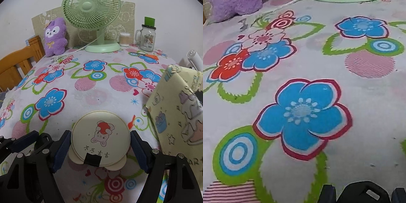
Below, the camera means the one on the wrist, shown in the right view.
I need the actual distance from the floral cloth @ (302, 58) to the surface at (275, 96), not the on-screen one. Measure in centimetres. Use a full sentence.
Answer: As the crow flies, the floral cloth @ (302, 58) to the surface at (275, 96) is 6.7 cm.
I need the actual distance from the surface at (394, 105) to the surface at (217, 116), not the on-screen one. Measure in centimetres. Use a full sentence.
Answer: As the crow flies, the surface at (394, 105) to the surface at (217, 116) is 17.2 cm.
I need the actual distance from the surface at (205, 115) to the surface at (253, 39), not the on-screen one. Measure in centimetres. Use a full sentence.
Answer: As the crow flies, the surface at (205, 115) to the surface at (253, 39) is 15.5 cm.
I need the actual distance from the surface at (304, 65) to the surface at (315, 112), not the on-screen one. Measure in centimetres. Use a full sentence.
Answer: As the crow flies, the surface at (304, 65) to the surface at (315, 112) is 7.7 cm.
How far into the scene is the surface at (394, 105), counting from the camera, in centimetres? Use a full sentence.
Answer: The z-distance from the camera to the surface at (394, 105) is 17.8 cm.
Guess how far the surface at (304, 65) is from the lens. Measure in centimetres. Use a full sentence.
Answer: The z-distance from the camera to the surface at (304, 65) is 24.7 cm.
